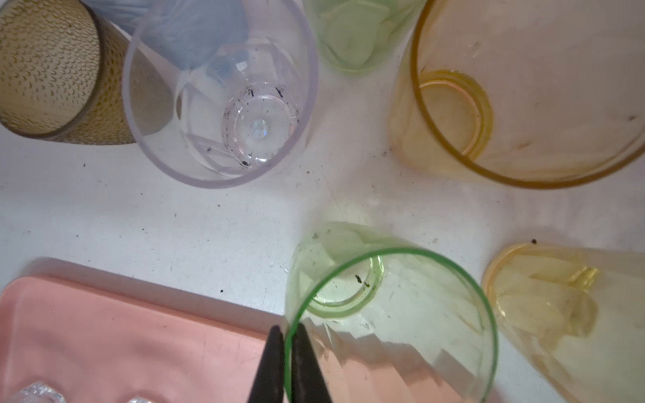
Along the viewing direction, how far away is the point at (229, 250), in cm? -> 19.3 cm
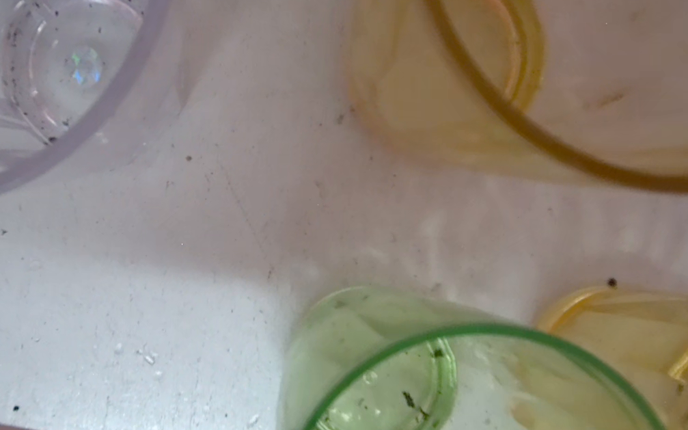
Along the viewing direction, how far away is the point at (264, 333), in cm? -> 16.0 cm
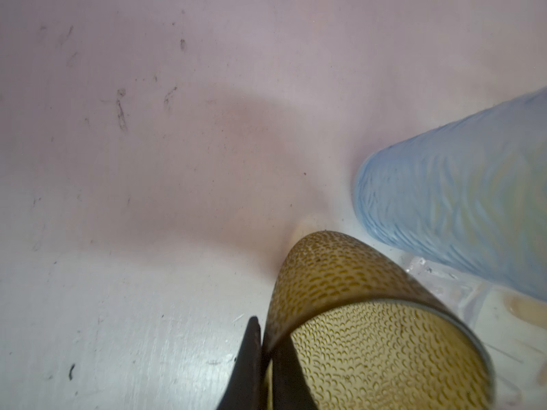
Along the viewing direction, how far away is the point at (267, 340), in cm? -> 7.4 cm
